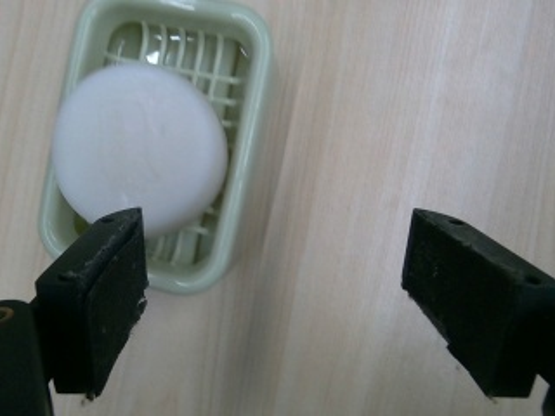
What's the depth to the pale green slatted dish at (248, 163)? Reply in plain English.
From the lens, the pale green slatted dish at (248, 163) is about 6.0 in away.
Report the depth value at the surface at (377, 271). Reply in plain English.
The picture puts the surface at (377, 271) at a depth of 7.2 in.
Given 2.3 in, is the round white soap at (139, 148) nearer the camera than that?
nope
